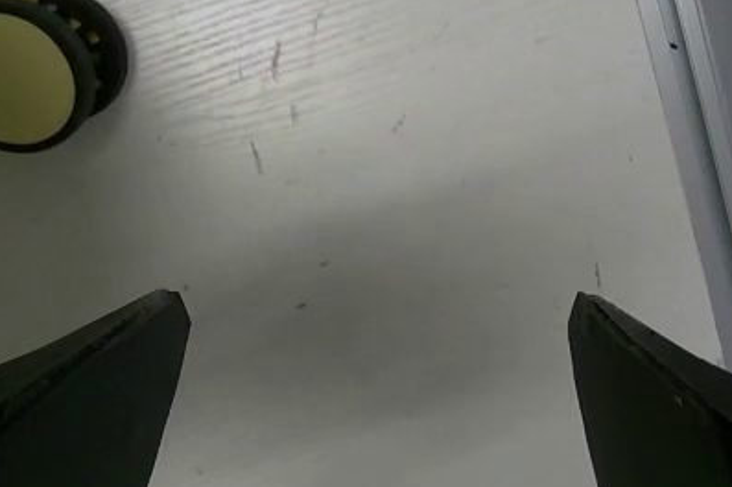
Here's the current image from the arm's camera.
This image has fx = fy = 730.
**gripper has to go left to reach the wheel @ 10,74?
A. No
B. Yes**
B

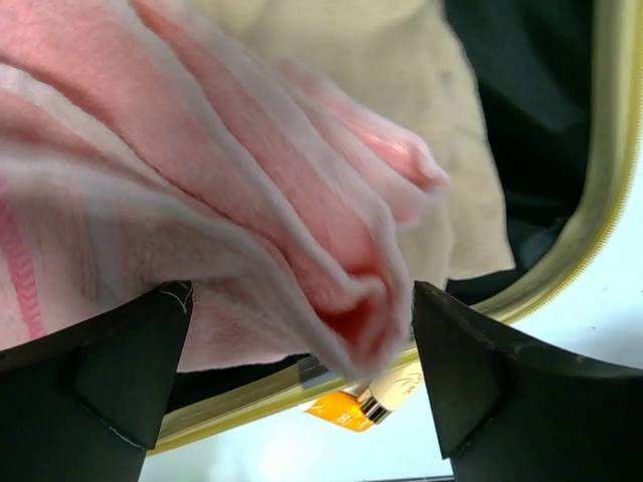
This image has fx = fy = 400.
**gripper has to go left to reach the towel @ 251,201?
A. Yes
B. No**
A

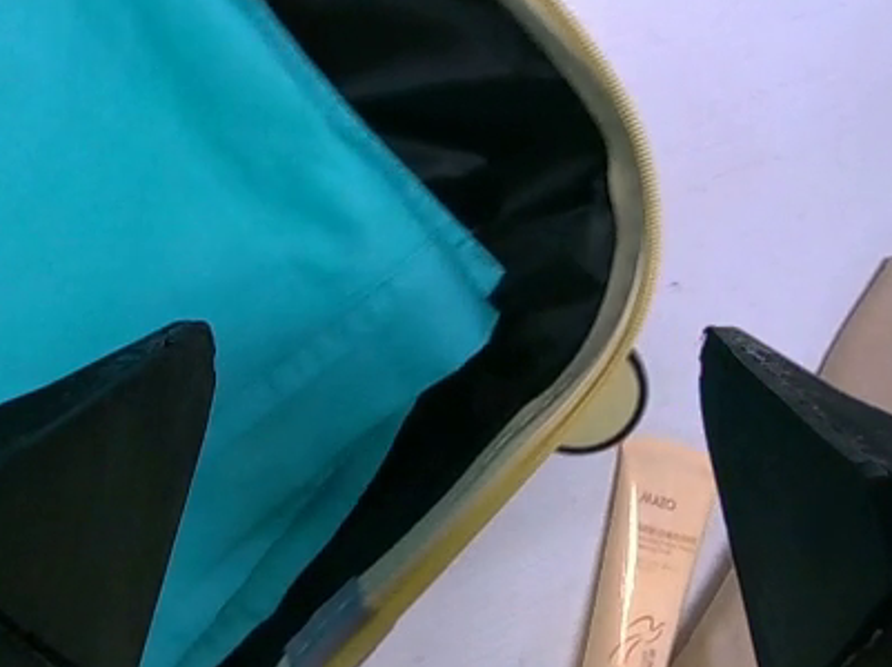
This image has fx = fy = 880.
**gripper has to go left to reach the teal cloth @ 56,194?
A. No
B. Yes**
B

